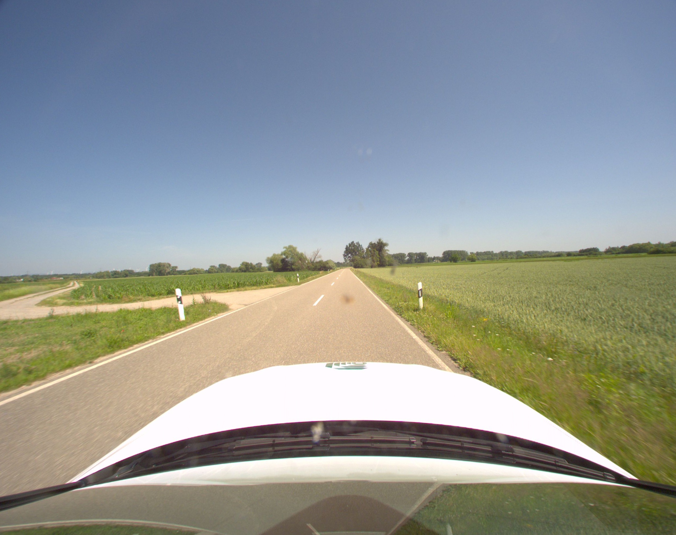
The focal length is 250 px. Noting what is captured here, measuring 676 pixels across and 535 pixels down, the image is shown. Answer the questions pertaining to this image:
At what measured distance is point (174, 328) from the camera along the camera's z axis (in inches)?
265

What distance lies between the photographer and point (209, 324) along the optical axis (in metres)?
7.00

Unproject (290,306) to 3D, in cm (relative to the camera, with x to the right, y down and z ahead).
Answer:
(-208, 159, 1009)

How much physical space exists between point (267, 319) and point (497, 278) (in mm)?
20318

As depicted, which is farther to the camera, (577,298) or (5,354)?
(577,298)

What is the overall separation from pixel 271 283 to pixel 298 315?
19.5m

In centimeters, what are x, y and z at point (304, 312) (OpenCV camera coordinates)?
(-132, 157, 876)

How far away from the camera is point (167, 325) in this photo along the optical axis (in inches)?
268

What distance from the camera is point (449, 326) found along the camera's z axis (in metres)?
5.72

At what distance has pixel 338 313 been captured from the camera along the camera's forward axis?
325 inches

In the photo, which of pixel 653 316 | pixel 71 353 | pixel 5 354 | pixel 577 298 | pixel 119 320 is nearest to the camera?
pixel 71 353

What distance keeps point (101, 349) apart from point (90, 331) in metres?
4.47

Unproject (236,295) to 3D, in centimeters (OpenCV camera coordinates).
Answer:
(-697, 191, 1668)

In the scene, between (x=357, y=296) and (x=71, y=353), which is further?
(x=357, y=296)

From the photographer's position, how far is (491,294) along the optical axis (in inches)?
403

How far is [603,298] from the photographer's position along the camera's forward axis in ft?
25.3

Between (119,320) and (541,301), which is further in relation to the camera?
(119,320)

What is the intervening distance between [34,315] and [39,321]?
420 cm

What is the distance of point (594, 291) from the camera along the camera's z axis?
10003 millimetres

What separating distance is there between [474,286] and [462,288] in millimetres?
2213

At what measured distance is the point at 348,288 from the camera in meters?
17.8

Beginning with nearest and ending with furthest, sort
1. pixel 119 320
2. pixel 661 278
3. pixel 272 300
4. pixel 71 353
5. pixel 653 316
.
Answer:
pixel 71 353
pixel 653 316
pixel 119 320
pixel 272 300
pixel 661 278

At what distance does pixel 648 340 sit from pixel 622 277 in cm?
1655
